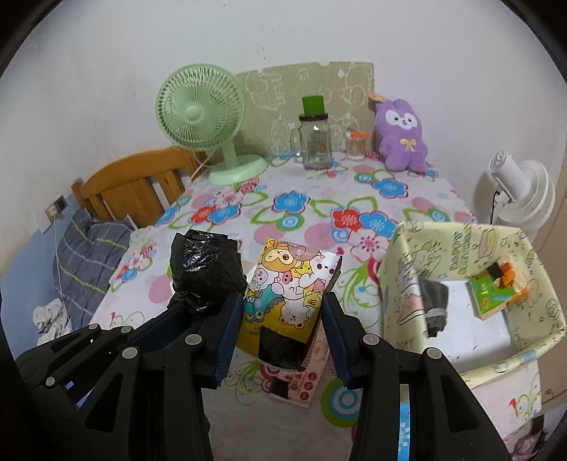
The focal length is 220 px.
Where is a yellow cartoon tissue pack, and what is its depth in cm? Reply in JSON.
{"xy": [292, 276], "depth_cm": 12.2}
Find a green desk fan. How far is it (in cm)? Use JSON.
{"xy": [199, 104], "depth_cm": 36.2}
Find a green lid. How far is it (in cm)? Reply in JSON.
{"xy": [314, 106], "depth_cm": 42.8}
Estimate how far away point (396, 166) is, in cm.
46.3
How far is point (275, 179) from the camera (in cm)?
51.8
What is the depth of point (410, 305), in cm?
13.3
